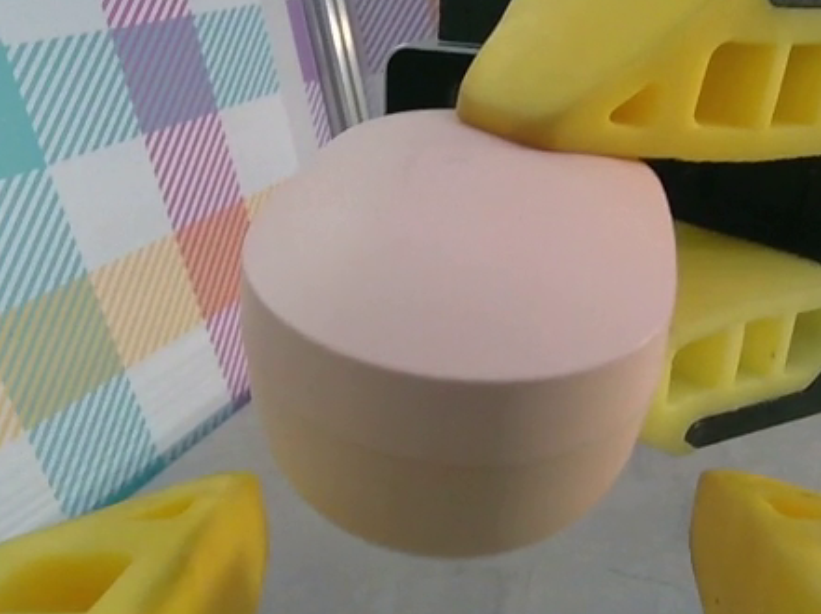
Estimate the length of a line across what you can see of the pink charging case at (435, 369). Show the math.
Real size ≈ 4.3 cm
Edges: (387, 544), (500, 140)
Size in the image = √((500 - 387)² + (544 - 140)²) = 420 px
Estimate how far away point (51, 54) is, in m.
0.546
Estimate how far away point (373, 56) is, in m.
0.808
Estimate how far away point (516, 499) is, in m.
0.060
